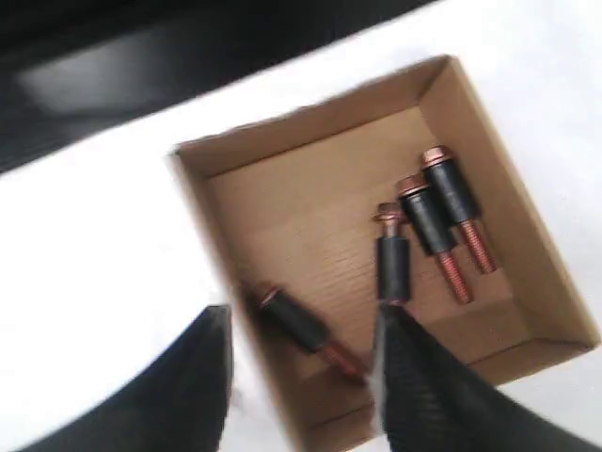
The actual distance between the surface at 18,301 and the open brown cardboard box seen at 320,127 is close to nineteen centimetres.
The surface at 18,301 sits twenty-five centimetres from the camera.
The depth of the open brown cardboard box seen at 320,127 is twenty-six centimetres.
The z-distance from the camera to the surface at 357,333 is twenty-five centimetres.
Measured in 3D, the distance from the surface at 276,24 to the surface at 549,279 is twenty-one centimetres.
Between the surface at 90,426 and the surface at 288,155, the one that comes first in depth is the surface at 90,426.
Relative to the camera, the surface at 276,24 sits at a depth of twenty-eight centimetres.
